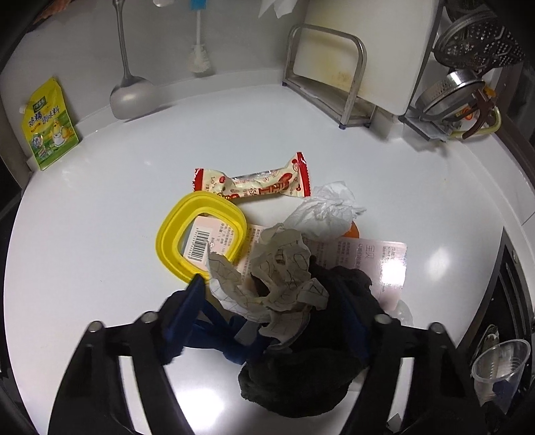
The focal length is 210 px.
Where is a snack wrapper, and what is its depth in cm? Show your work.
Location: (288, 180)
Edge pixels: (193, 188), (308, 173)
Span in the image = √((308 - 193)² + (188 - 173)²) = 116 px
Physical span ≈ 11.3 cm
Depth = focal length × physical span / span in the image = 210 × 11.3 / 116 = 20.5 cm
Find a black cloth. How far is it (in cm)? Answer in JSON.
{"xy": [301, 381], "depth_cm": 8.2}
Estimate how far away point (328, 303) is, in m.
0.099
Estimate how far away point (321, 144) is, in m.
0.274
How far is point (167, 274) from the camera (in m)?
0.158
